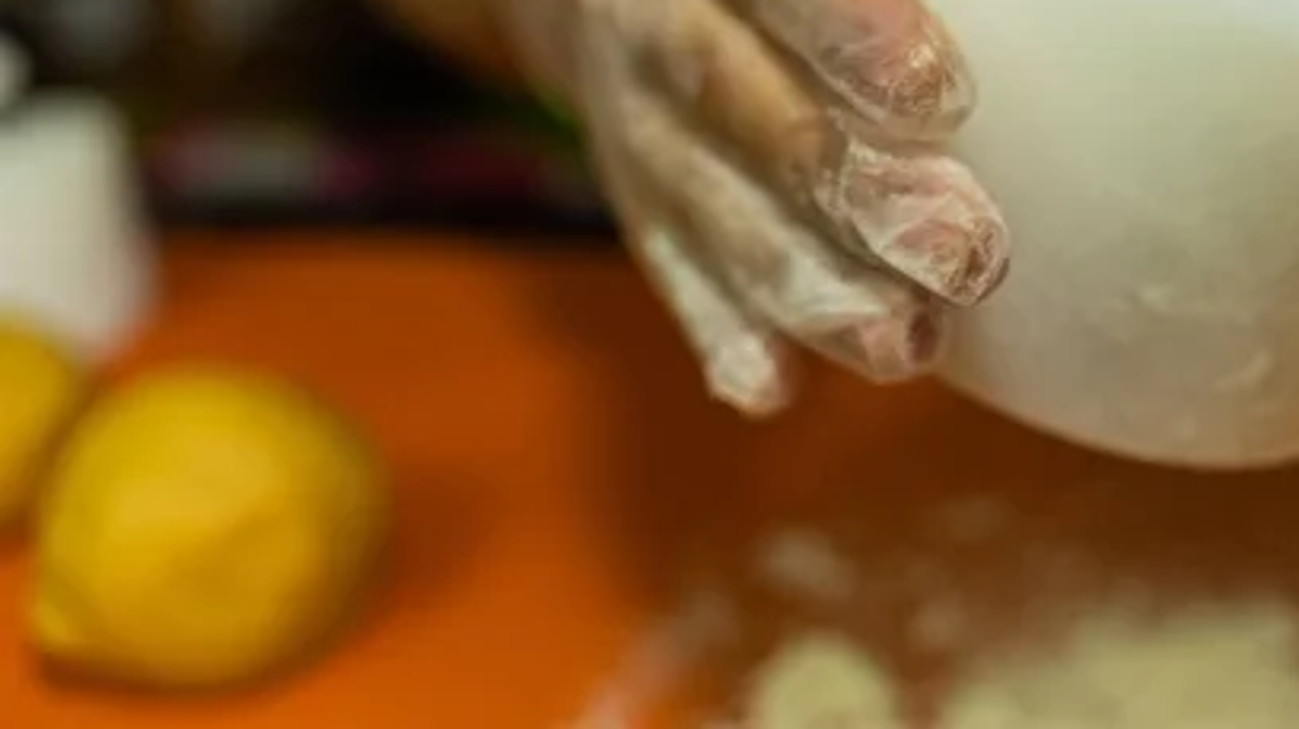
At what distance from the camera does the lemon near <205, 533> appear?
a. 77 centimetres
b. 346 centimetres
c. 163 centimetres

a

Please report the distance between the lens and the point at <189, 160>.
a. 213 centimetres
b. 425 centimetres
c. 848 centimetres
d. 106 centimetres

d

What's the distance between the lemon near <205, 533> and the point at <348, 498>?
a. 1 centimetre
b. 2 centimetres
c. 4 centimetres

c

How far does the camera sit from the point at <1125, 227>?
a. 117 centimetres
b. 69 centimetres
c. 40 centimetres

b

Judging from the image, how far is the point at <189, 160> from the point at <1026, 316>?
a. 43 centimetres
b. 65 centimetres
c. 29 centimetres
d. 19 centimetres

a

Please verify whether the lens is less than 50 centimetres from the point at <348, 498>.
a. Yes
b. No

b

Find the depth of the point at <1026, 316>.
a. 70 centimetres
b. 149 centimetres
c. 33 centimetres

a

